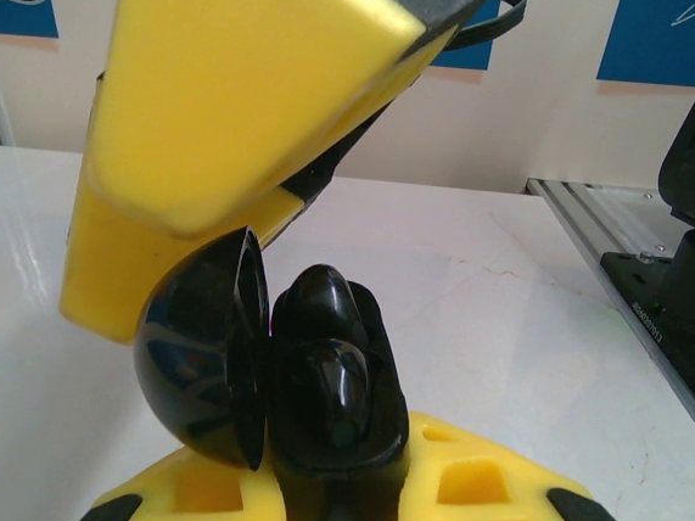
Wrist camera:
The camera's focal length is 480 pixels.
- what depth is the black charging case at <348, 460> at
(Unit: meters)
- 0.064 m.
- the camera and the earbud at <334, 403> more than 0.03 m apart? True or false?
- True.
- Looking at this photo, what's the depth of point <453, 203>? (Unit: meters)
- 0.528 m.
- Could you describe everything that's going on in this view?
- A black earbud charging case stands open between yellow gripper fingers, with glossy black earbuds inside. Another yellow and black piece of equipment hangs close above it over a white tabletop. Behind them are a pale wall with blue sheets on it and a metal rail with black hardware on the right.
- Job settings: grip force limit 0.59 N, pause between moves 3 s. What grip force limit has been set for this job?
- The grip force limit is 0.59 N.
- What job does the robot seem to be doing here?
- It seems to be handling an open earbud case, perhaps to take out an earbud or close the lid.
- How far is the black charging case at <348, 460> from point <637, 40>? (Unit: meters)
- 0.637 m.
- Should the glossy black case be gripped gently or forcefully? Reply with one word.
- Gently
